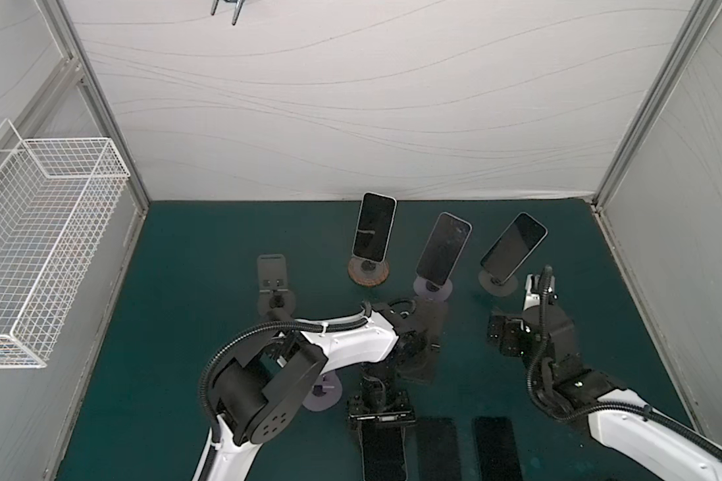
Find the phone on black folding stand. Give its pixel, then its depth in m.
(501, 476), 0.816 m
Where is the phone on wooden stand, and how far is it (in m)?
(379, 210), 1.021 m
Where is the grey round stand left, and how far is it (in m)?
(276, 303), 1.058 m
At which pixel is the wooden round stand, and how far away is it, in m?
(366, 274), 1.101 m
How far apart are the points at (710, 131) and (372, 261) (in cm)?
70.0
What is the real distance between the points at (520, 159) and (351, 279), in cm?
51.5
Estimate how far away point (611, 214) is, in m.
1.285
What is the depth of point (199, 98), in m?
1.042
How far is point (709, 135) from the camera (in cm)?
91.2
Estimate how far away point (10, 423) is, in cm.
78.5
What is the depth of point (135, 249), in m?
1.162
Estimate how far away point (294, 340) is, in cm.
56.5
